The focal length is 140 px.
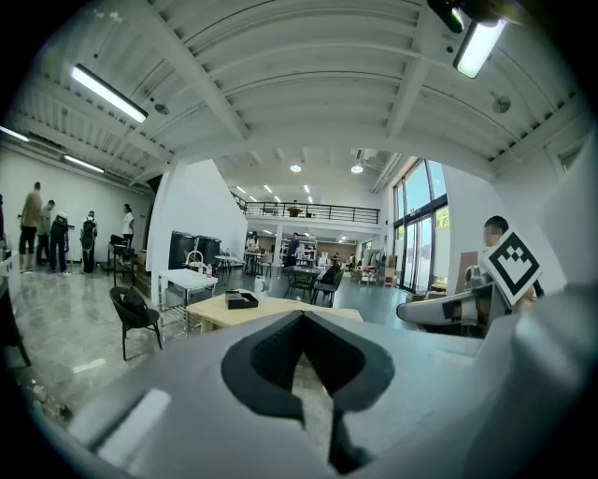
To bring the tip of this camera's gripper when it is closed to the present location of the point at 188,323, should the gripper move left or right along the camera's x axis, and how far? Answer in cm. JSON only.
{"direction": "left", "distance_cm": 122.2}

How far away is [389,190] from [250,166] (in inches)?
304.68

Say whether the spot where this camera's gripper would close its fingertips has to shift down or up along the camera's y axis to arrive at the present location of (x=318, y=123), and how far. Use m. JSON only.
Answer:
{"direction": "up", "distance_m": 1.508}

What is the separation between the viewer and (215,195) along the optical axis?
3.742 metres

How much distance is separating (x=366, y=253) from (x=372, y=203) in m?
2.659

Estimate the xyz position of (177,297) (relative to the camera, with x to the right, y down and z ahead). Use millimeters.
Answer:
(-1992, 903, 1774)

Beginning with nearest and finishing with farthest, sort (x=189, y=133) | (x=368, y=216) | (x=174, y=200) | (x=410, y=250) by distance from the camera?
(x=189, y=133) → (x=174, y=200) → (x=410, y=250) → (x=368, y=216)

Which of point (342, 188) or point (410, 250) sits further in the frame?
point (342, 188)

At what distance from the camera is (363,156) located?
4.911 meters

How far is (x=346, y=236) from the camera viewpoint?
7.319 m

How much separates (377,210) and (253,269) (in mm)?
6394

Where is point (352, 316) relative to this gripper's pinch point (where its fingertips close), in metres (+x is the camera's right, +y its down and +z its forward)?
(0.489, 0.659, 1.090)

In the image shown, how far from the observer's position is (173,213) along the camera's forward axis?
2033 millimetres

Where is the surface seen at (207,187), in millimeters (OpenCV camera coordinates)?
(-2550, -1490, 3372)

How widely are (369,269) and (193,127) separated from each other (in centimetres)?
633.5

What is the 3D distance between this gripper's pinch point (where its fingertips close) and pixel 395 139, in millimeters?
1986

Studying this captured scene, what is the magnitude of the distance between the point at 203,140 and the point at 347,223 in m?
6.237

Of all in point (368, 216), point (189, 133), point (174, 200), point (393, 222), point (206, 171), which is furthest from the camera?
point (368, 216)

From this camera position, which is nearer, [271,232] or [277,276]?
[277,276]

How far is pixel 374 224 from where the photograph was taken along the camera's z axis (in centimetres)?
637.1

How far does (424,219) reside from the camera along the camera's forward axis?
341.3 cm

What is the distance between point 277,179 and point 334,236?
14.774 ft

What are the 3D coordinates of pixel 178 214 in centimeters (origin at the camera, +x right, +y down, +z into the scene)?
(-261.2, -57.6, 247.6)

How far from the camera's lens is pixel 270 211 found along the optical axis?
25.853 feet

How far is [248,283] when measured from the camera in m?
3.371

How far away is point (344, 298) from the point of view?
313.4 cm

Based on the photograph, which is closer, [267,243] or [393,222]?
[393,222]
